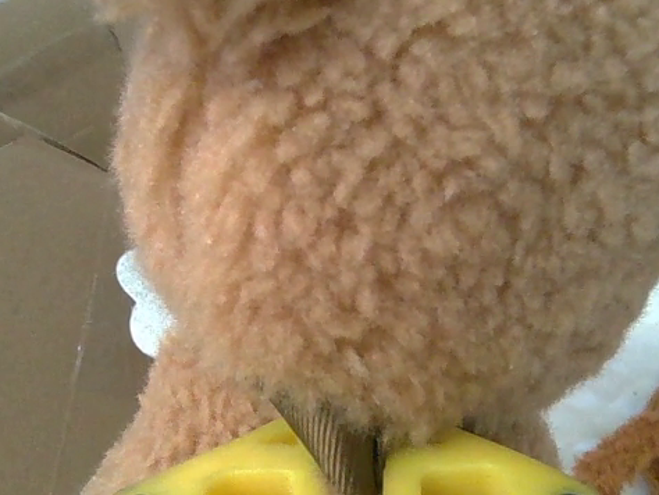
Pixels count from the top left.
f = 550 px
excess range of the spot at 452,442 relative to the bear at 426,170: 20 millimetres.
distance from camera to the spot at 225,257: 64 millimetres.
the brown ribbon at 339,449 depth from viewpoint: 70 millimetres.
